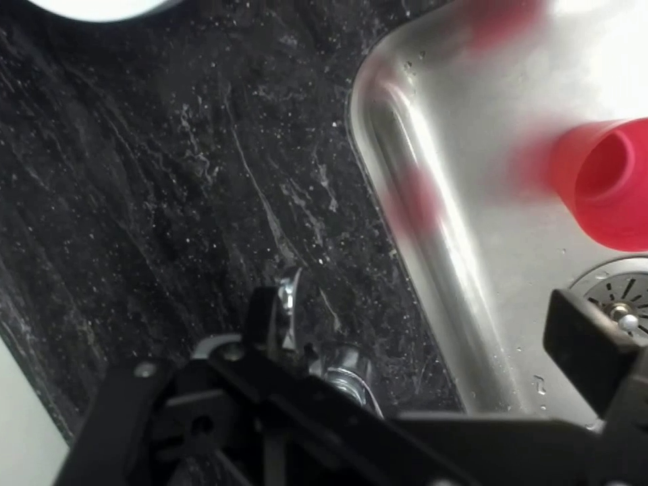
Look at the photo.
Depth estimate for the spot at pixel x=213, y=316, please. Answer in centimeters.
28.1 cm
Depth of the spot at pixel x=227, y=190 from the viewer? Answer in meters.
0.258 m
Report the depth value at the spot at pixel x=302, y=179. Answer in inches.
9.8 in
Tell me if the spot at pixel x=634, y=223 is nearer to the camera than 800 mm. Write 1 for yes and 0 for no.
1
